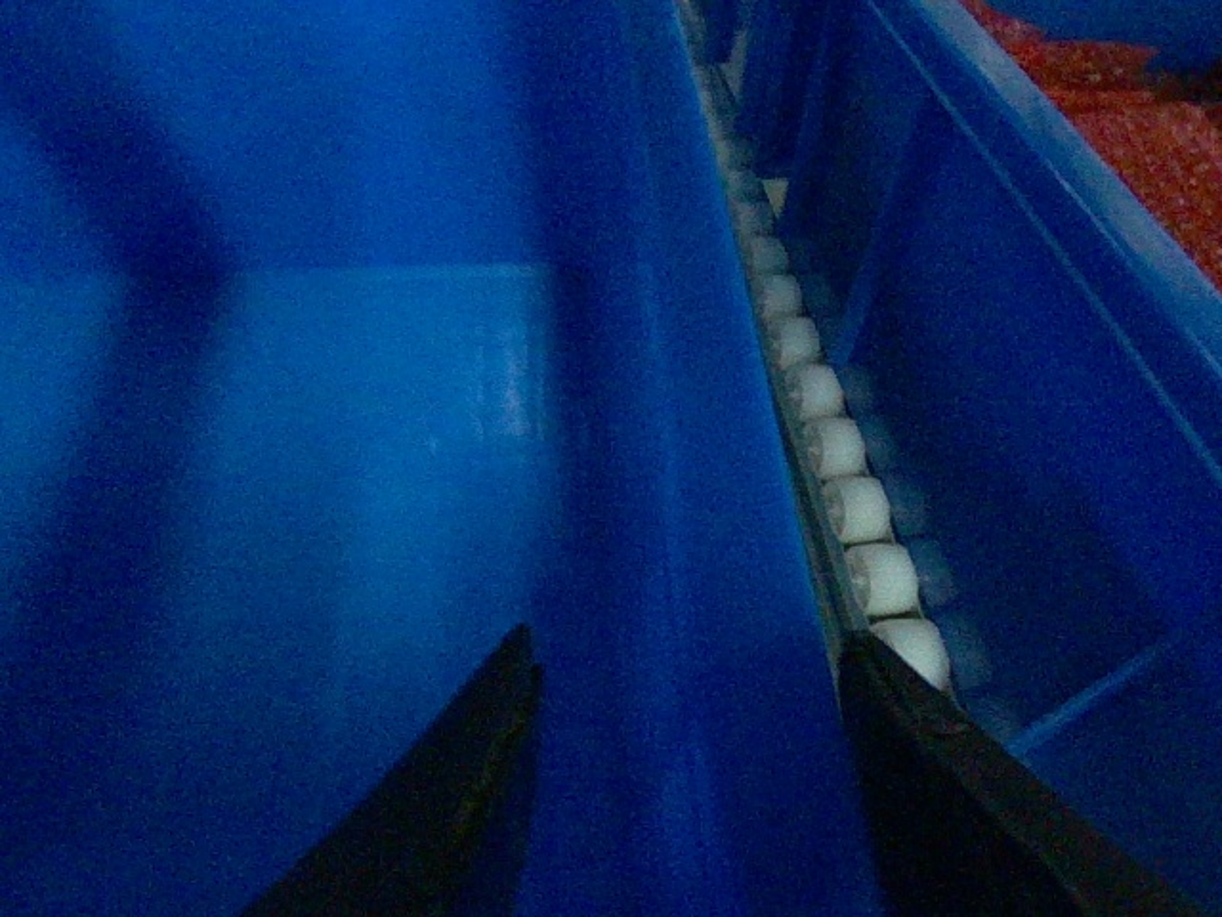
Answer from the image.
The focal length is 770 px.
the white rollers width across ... 2.7 cm
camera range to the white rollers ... 34.2 cm
